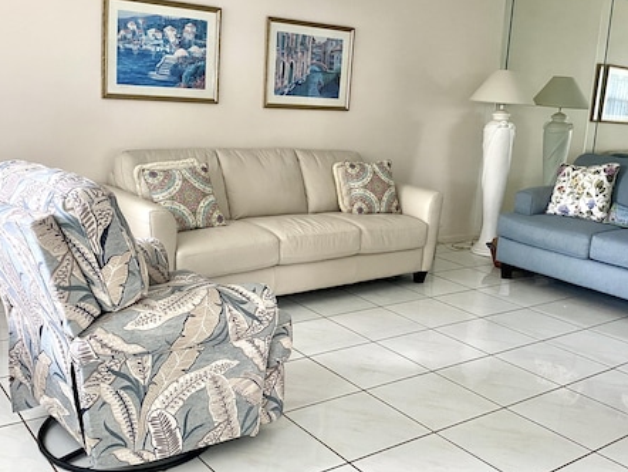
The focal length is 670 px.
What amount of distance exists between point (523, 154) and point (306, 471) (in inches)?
167

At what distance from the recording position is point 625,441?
2.62 meters

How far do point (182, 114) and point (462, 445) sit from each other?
279 centimetres

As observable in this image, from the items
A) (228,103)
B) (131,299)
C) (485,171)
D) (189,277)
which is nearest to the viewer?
(131,299)

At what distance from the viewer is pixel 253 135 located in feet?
15.4

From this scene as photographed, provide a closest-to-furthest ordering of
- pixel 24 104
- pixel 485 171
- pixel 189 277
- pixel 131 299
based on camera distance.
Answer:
pixel 131 299, pixel 189 277, pixel 24 104, pixel 485 171

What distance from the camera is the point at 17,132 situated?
379 centimetres

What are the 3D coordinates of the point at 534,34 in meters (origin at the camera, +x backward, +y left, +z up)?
(-5.68, -1.90, 1.73)

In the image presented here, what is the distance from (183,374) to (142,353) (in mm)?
166

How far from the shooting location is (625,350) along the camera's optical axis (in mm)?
3613

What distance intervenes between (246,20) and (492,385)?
2.83 metres

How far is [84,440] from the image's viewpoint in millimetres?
2138

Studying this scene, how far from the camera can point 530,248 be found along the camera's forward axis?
15.2ft

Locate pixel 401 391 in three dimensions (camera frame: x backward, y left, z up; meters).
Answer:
(-2.94, -0.38, -0.67)

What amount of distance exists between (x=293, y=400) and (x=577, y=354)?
1634mm

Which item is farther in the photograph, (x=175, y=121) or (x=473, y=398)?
(x=175, y=121)

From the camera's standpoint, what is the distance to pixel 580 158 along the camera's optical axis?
5.18 meters

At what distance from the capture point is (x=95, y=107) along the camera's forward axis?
4023 mm

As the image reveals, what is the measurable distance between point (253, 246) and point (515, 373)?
1527 millimetres

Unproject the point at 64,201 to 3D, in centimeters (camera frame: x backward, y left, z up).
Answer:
(-198, 72, 10)

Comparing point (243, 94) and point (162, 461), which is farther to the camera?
point (243, 94)

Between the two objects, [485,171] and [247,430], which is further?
[485,171]

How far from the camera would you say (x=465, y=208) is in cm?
607
